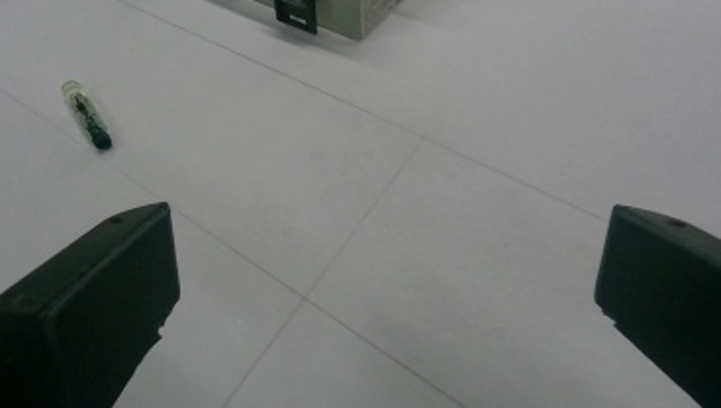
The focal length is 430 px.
Q1. Estimate the distance from the camera to the spot at pixel (x=486, y=144). Measure in millimeters.
A1. 199 millimeters

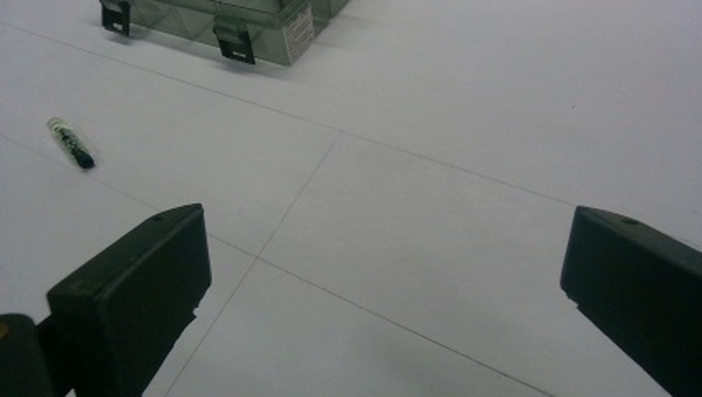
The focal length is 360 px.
Q2. Estimate the distance from the camera to the spot at pixel (x=267, y=95). Measure in millimeters.
A2. 247 millimeters

